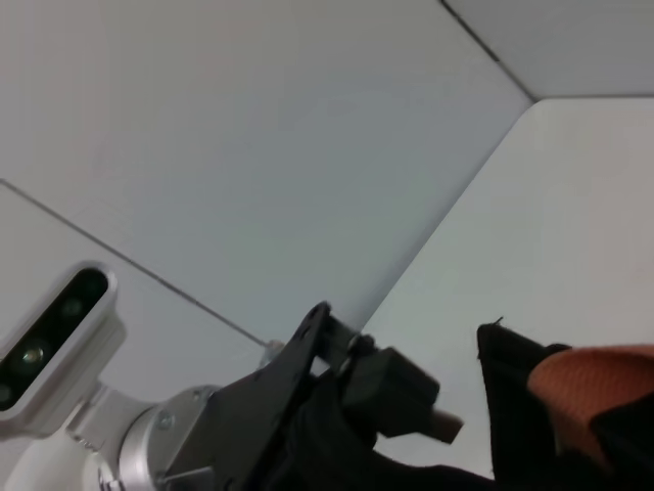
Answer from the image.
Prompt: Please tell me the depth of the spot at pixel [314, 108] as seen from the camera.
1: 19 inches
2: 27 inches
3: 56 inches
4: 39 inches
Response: 2

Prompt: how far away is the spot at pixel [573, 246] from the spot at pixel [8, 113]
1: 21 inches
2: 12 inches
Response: 1

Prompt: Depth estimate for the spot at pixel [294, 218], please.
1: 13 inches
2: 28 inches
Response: 2

